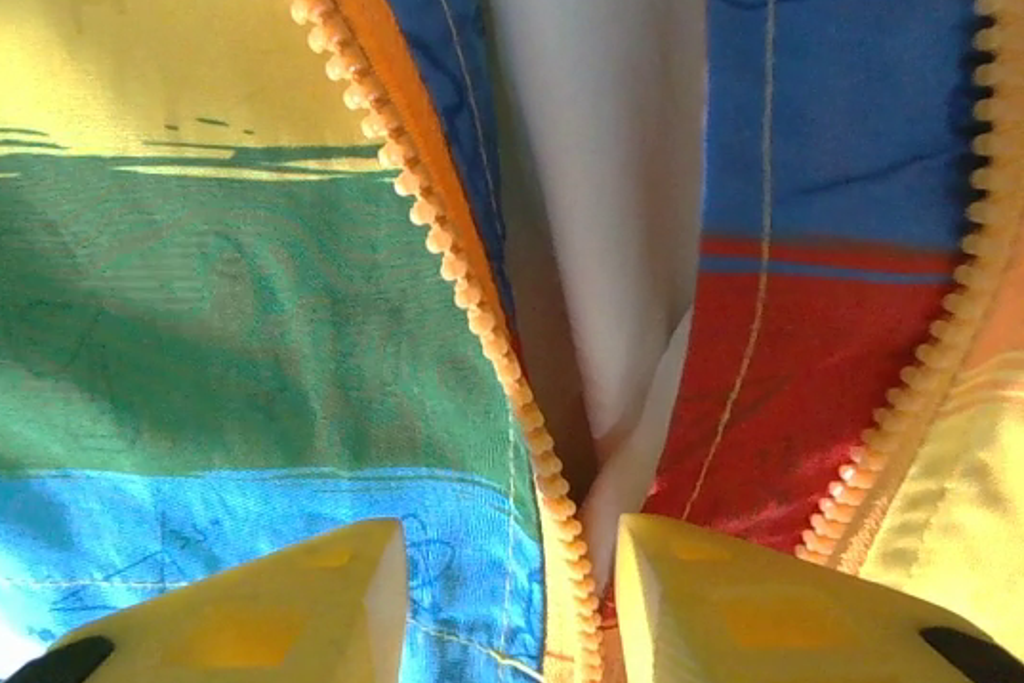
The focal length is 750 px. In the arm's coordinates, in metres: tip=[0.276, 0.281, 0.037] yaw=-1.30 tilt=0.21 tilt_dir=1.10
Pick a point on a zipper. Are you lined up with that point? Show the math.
Zipper: pixel (460, 269)
Going straight down, the gripper lands at: (522, 505)
Offset right in the picture ≈ -0.006 m
Offset up in the picture ≈ 0.036 m
Picture right, in the arm's axes = (cos(yaw), sin(yaw)) = (cos(-1.30), sin(-1.30)) = (0.267, -0.964)
Picture up, in the arm's axes = (-sin(yaw), cos(yaw)) = (0.964, 0.267)
Move = offset right × picture right + offset up × picture up = -0.006 × (0.267, -0.964) + 0.036 × (0.964, 0.267) = (0.033, 0.015) m
New position = tip + move = (0.276, 0.281) + (0.033, 0.015) = (0.309, 0.296) m
Distance to move = √(0.033² + 0.015²) = 0.036 m
Lined up (within 0.02 m)? 0.036 ≥ 0.02, so no
